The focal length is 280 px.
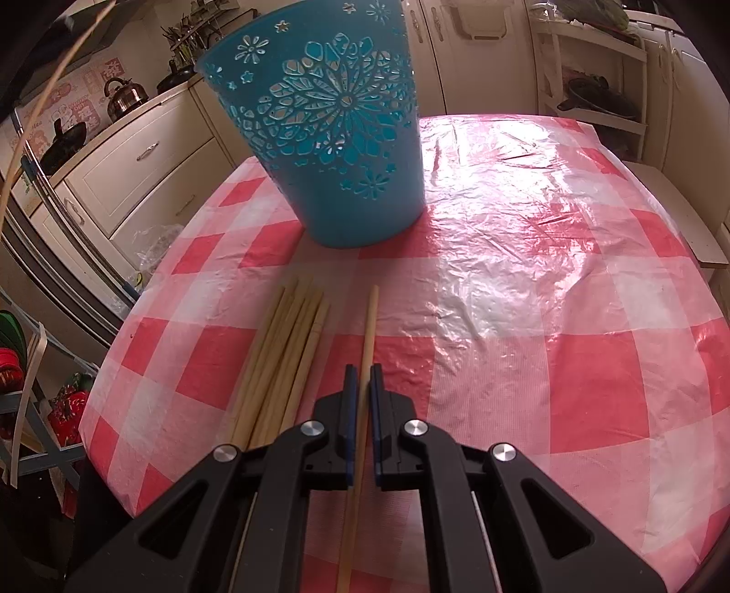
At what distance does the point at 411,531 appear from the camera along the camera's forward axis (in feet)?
0.268

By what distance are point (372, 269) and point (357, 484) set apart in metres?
0.123

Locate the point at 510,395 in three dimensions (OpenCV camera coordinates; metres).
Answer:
(0.062, 0.039, 0.105)

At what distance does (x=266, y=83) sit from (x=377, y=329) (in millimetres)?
138

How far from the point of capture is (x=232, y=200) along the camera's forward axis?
312 mm

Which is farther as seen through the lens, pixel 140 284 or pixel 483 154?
pixel 140 284

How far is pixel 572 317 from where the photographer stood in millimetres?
114

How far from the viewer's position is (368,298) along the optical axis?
161 millimetres

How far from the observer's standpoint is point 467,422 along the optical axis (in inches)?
4.09

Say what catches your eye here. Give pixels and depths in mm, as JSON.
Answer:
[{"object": "basket", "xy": [319, 123], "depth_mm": 116}, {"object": "red-and-white checked tablecloth", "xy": [570, 319], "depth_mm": 113}]

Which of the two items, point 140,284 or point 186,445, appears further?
point 140,284

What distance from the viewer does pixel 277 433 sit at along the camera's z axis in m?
0.123

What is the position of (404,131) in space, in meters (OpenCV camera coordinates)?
(0.022, -0.099, 0.137)

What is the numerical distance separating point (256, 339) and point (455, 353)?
11.8cm

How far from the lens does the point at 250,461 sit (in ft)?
0.226

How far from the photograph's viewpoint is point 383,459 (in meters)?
0.069

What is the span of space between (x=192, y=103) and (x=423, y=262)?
150.5 centimetres

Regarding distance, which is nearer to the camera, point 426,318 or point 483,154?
point 426,318
